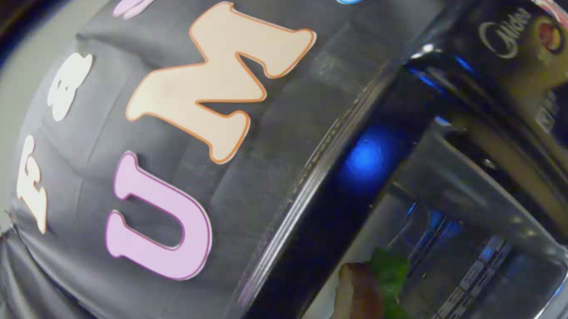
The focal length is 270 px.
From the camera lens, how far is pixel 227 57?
0.522m

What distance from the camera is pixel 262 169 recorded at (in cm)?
51.9

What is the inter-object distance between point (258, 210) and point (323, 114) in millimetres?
240

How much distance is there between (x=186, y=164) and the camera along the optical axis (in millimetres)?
531

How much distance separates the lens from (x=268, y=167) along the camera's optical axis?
519mm

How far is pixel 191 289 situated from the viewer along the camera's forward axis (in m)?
0.551

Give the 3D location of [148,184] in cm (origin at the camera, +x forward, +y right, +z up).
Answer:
(54.3, -29.9, -4.0)

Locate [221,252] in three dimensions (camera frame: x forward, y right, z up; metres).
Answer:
(0.535, -0.141, -0.209)

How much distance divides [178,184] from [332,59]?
40.5cm

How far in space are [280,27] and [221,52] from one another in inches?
5.11

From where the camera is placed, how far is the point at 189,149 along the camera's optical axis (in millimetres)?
528

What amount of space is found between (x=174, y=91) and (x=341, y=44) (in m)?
0.346

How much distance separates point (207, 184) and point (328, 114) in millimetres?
273

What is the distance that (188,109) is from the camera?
0.524 meters

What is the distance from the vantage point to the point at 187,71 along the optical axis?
52.6 cm

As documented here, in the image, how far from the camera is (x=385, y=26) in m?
0.507

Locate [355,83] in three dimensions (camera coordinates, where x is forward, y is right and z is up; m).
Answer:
(0.507, 0.125, 0.175)

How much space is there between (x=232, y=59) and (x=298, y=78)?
145mm
